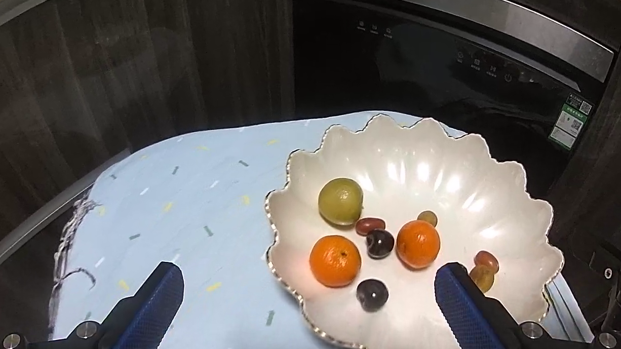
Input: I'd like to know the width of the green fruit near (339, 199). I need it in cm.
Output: 4.4 cm
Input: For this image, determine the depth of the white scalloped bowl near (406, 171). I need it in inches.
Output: 14.1 in
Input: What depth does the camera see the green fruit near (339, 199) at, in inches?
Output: 11.8 in
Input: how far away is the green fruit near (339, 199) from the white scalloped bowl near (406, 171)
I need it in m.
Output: 0.110 m
